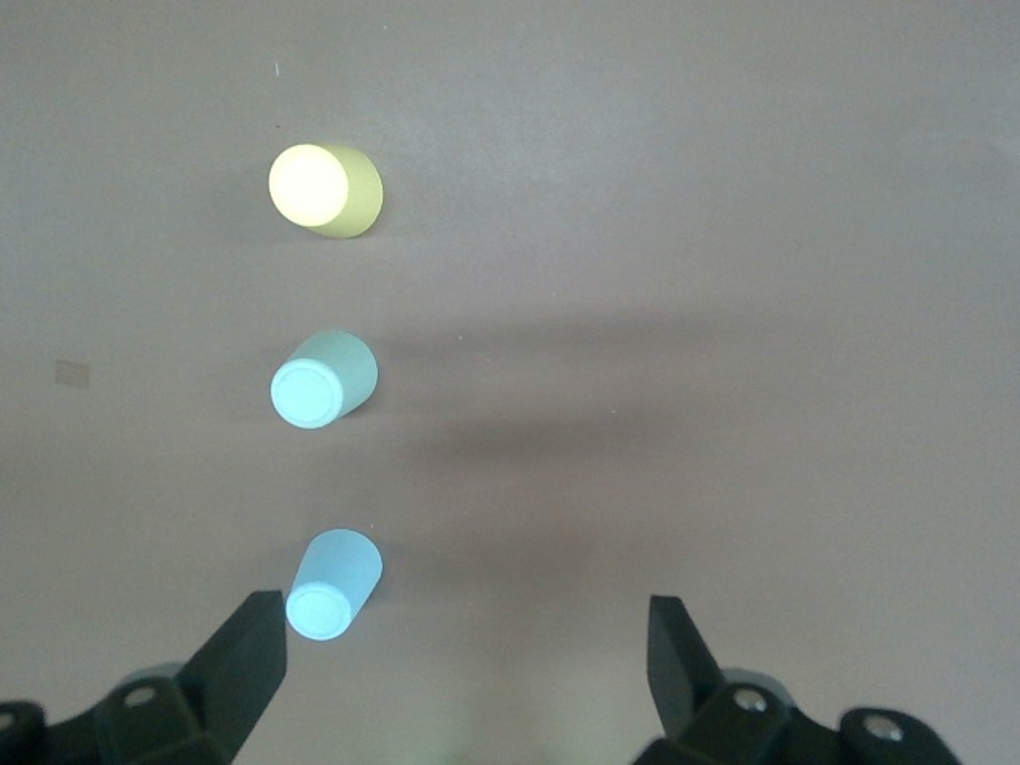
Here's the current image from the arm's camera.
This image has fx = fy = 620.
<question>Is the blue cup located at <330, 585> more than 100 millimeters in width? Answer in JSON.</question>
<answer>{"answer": false}</answer>
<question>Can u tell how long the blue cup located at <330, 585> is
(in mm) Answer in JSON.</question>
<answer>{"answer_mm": 102}</answer>
